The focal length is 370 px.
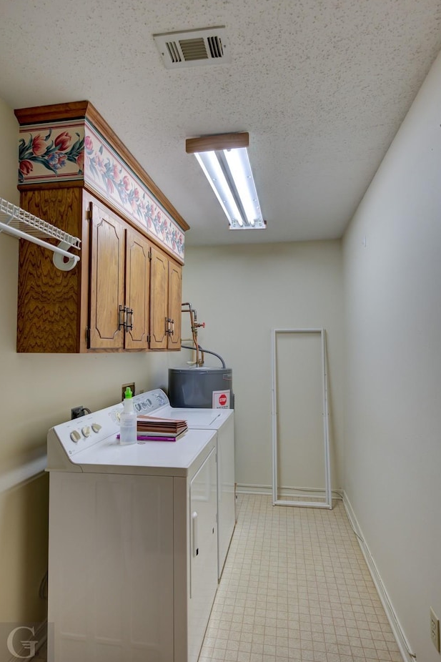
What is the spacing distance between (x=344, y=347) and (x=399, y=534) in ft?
6.34

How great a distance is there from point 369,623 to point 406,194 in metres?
2.15

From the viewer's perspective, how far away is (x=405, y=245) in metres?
1.70

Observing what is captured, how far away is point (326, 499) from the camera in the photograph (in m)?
3.39

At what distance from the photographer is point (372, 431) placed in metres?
2.35

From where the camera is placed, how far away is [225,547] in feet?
7.99

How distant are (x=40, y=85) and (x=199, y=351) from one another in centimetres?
257

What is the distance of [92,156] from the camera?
1712mm

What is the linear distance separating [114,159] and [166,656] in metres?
2.27

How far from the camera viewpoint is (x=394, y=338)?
1875mm

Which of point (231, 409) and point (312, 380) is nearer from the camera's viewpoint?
point (231, 409)

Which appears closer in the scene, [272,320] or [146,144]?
[146,144]

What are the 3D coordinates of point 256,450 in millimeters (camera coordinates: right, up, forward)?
(354, -1181, 3669)

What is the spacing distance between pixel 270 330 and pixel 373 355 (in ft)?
4.80

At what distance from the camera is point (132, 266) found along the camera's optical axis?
84.4 inches

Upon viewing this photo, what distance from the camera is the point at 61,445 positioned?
1.65m

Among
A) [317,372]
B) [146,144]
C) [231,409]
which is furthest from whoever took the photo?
[317,372]

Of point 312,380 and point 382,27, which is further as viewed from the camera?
point 312,380

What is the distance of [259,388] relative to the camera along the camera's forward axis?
3.69 meters

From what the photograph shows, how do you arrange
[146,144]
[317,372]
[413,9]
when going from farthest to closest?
[317,372], [146,144], [413,9]

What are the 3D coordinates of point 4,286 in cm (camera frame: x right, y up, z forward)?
(-93, 19, 160)

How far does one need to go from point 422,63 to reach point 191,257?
2.74 metres

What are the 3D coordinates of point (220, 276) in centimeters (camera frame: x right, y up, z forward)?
(0, 56, 381)
